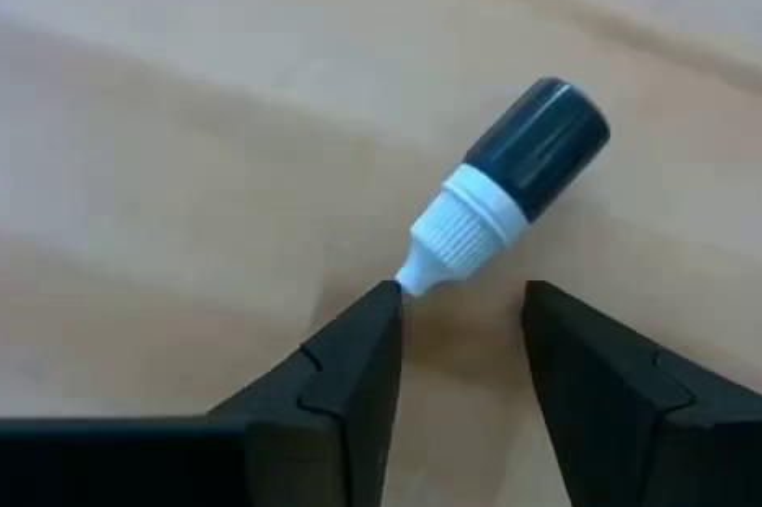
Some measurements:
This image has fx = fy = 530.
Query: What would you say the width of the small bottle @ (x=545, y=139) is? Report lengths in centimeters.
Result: Approximately 1.4 cm.
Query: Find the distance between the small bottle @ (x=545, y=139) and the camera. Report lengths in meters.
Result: Approximately 0.083 m.
